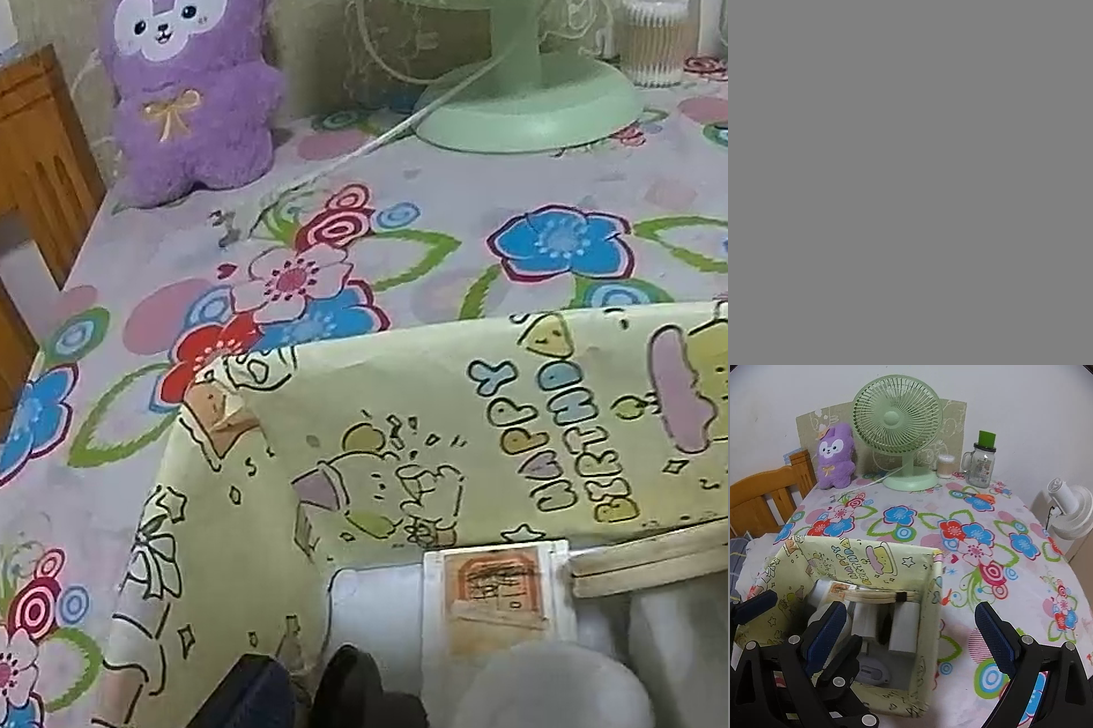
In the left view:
depth of the surface at (x=192, y=676) (cm):
13.7
the worktop @ (x=681, y=210) depth estimate (cm):
36.7
more distant of the surface at (x=276, y=684) / the surface at (x=288, y=664):
surface at (x=288, y=664)
